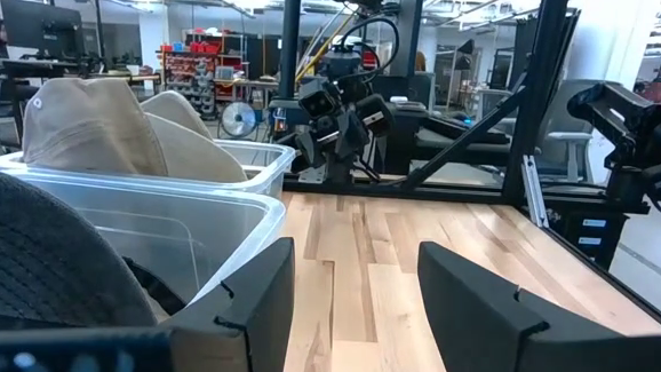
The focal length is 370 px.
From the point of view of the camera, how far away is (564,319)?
0.063m

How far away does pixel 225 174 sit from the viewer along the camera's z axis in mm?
373

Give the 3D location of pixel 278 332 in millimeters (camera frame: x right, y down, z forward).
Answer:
(-12, 33, 82)

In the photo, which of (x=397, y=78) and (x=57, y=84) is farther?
(x=397, y=78)

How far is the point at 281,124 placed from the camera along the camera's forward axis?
114.6cm

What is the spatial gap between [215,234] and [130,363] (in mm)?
309

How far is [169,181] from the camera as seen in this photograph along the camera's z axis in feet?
1.058

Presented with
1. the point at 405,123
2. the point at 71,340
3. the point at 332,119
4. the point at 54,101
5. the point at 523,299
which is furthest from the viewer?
the point at 405,123

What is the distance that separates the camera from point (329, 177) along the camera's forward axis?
0.794m

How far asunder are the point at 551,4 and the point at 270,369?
0.889 m

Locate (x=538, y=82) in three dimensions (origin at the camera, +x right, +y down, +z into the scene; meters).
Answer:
(0.440, -0.218, 0.785)

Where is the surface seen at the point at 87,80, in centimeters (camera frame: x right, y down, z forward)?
(-22.3, -9.6, 33.6)

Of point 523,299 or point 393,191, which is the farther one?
point 393,191

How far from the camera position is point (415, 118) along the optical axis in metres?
1.186

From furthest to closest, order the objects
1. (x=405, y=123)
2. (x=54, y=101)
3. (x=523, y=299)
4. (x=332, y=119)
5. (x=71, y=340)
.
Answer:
(x=405, y=123) → (x=332, y=119) → (x=54, y=101) → (x=523, y=299) → (x=71, y=340)

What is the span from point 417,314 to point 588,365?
36.5 cm

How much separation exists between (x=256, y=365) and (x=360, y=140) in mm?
530

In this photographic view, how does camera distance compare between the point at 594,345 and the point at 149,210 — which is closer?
the point at 594,345

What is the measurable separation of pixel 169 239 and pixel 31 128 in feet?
0.514

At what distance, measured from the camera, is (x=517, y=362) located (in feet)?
0.203

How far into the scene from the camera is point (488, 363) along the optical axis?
7.0cm

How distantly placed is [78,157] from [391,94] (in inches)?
43.67

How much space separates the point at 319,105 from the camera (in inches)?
22.98
